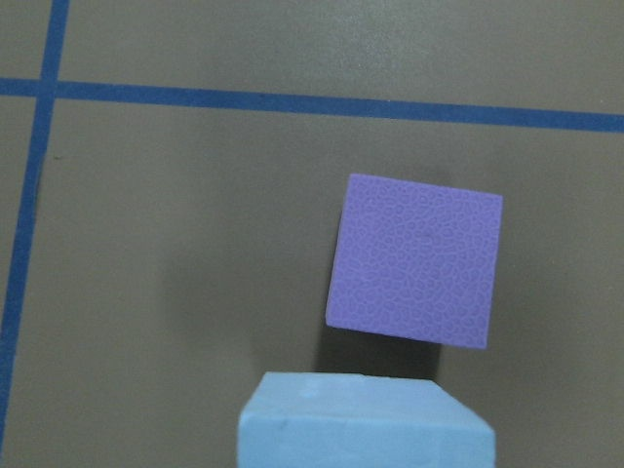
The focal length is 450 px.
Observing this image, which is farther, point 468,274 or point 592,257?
point 592,257

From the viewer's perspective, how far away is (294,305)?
231 millimetres

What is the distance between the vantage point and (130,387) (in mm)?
227

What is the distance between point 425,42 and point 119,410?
25.1cm

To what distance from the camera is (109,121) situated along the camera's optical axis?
0.243m

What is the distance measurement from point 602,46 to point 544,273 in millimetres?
129

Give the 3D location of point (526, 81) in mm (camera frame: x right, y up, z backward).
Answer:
(115, 81, -242)

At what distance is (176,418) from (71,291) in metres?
0.085

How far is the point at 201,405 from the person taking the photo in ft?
0.742

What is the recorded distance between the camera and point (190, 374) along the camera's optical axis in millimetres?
228

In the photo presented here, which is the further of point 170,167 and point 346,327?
point 170,167

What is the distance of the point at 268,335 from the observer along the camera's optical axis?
0.229 metres

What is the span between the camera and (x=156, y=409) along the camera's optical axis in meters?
0.226

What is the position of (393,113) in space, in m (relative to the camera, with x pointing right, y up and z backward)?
(0.044, 0.064, -0.241)

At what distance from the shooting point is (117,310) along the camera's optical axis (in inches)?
9.12

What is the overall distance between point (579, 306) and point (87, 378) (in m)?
0.253

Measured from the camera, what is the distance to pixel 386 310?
171mm

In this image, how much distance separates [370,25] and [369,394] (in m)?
0.201

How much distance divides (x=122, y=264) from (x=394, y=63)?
180 millimetres

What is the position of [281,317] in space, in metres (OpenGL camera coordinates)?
(-0.016, -0.044, -0.230)

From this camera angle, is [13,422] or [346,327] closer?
[346,327]
